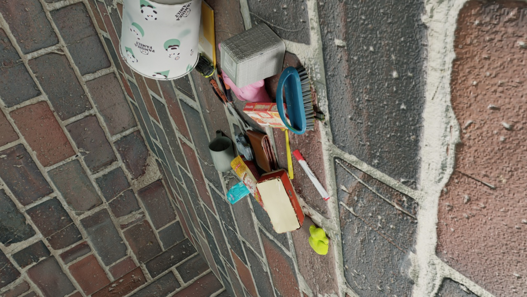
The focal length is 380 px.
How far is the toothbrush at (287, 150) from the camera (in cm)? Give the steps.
Edges: (284, 128), (291, 179)
Real span across the line of sight ~ 13.4 cm
Apparent span = sqrt((291 - 284)**2 + (179 - 128)**2) = 51 px
Distance = focal length * real span / apparent span = 380 * 13.4 / 51 = 99.8 cm
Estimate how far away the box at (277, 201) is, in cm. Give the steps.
Edges: (268, 172), (291, 231)
Real span across the line of sight ~ 17.7 cm
Apparent span = sqrt((291 - 268)**2 + (231 - 172)**2) = 63 px
Distance = focal length * real span / apparent span = 380 * 17.7 / 63 = 106.8 cm
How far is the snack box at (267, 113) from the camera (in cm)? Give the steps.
Edges: (243, 109), (287, 128)
Real span across the line of sight ~ 11.4 cm
Apparent span = sqrt((287 - 243)**2 + (128 - 109)**2) = 48 px
Distance = focal length * real span / apparent span = 380 * 11.4 / 48 = 90.2 cm
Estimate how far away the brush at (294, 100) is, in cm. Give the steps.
Edges: (290, 66), (299, 134)
Real span across the line of sight ~ 14.3 cm
Apparent span = sqrt((299 - 290)**2 + (134 - 66)**2) = 69 px
Distance = focal length * real span / apparent span = 380 * 14.3 / 69 = 78.8 cm
